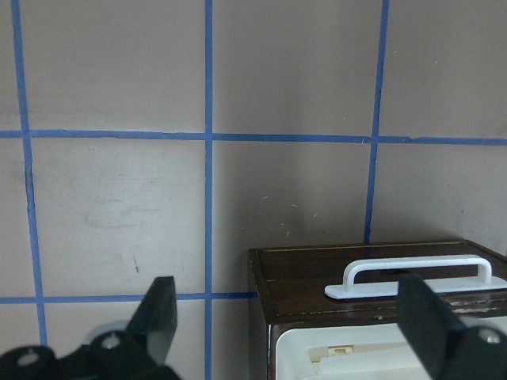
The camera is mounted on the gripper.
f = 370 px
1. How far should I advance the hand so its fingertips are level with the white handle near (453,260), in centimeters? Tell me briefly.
The white handle near (453,260): 24.3 cm.
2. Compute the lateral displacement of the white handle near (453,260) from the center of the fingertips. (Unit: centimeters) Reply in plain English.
Roughly 19.8 cm to the right for the white handle near (453,260).
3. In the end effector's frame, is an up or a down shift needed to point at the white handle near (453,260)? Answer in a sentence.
For pointing at the white handle near (453,260), the required vertical shift in the tool frame is down.
